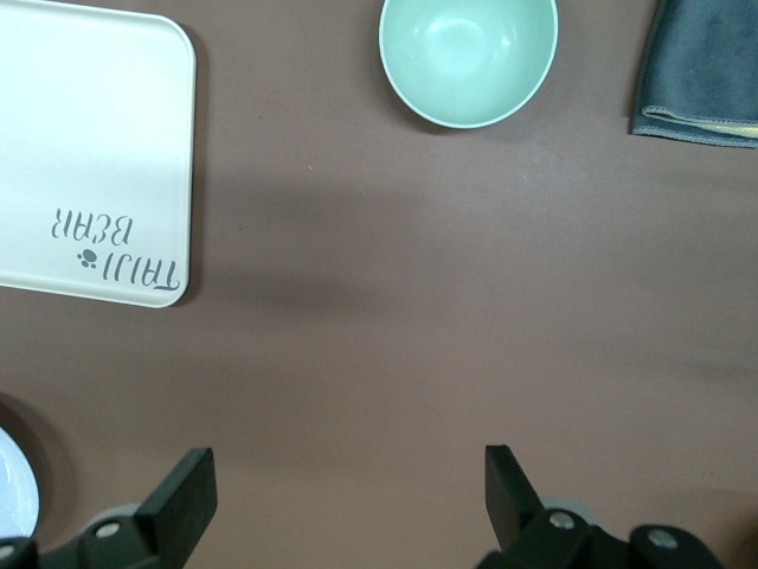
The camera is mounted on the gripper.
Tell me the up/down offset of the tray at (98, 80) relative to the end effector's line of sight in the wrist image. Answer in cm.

up 21.9 centimeters

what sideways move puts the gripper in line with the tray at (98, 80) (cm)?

left 24.8 centimeters

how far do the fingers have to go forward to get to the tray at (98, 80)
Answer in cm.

28.5 centimeters

